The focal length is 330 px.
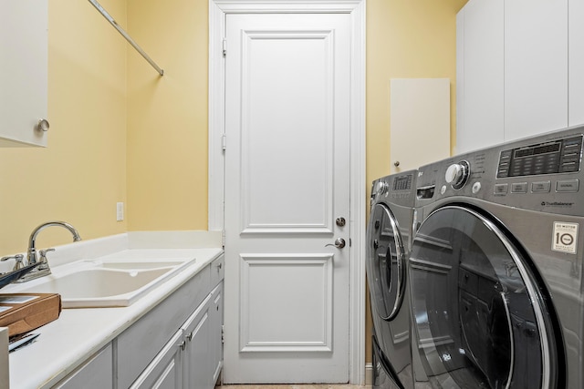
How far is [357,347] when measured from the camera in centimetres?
204

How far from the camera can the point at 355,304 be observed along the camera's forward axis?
2047 mm

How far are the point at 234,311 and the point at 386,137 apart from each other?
1.44m

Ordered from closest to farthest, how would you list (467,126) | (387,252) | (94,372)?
1. (94,372)
2. (387,252)
3. (467,126)

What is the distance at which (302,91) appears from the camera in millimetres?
2072

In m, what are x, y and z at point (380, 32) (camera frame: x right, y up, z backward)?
(0.55, 1.02, -2.07)

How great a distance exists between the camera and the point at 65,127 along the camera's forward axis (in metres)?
1.51

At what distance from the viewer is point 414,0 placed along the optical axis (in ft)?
6.80

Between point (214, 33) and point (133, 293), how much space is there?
1698mm

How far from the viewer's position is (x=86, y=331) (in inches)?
30.1

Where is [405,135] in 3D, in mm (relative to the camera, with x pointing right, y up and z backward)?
(705, 368, -2047)

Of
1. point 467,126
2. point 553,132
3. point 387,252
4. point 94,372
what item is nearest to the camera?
point 553,132

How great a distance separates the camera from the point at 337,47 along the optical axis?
6.79 ft

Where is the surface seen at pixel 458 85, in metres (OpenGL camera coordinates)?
(1.03, 0.67, -2.03)

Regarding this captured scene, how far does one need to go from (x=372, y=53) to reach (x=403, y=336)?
165cm

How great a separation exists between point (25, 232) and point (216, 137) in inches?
43.1

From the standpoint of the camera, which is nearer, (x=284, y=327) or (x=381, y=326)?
(x=381, y=326)

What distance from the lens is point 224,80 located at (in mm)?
2070

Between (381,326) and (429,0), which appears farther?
(429,0)

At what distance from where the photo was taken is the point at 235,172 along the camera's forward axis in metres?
2.07

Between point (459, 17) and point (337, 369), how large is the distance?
7.54 ft

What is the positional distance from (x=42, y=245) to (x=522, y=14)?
228 cm

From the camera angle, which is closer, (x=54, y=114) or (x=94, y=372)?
(x=94, y=372)
